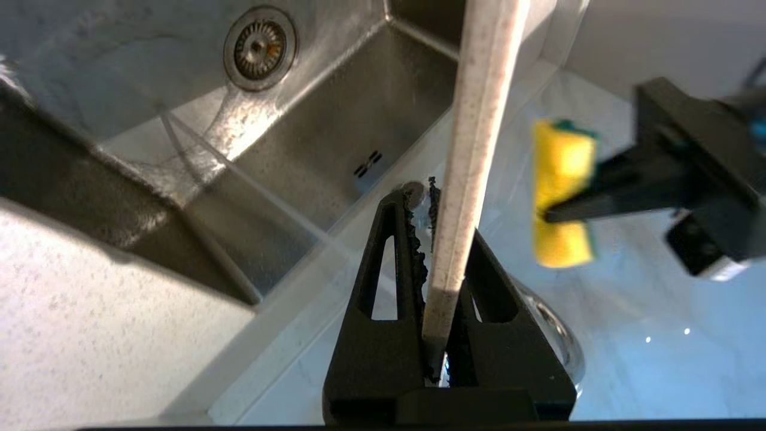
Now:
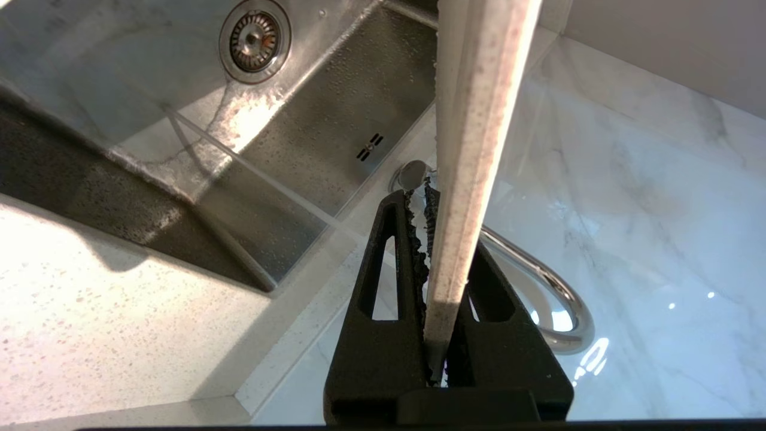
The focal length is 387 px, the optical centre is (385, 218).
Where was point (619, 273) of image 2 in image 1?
[608, 307]
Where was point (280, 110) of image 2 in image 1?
[280, 120]
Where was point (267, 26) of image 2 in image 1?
[273, 35]
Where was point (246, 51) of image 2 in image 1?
[250, 59]
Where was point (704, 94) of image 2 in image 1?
hidden
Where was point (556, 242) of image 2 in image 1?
[547, 272]
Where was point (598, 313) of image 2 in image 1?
[589, 350]
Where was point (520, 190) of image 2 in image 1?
[514, 218]
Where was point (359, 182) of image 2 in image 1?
[354, 199]
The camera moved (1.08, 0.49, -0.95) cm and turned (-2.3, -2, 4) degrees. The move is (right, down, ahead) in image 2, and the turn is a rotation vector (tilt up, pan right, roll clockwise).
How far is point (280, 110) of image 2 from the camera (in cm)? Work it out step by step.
Same point in image 1: (280, 120)
Lens distortion: small
Without the rotation = (280, 120) rotated by (2.3, 2, -4) degrees = (286, 111)
Disparity in x = 286 − 280 = 6 px, too small to triangulate
Depth ≈ 60.7 cm
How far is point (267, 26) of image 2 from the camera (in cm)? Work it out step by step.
Same point in image 1: (273, 35)
Lens distortion: small
Without the rotation = (273, 35) rotated by (2.3, 2, -4) degrees = (272, 26)
Disparity in x = 272 − 267 = 5 px, too small to triangulate
Depth ≈ 52.4 cm
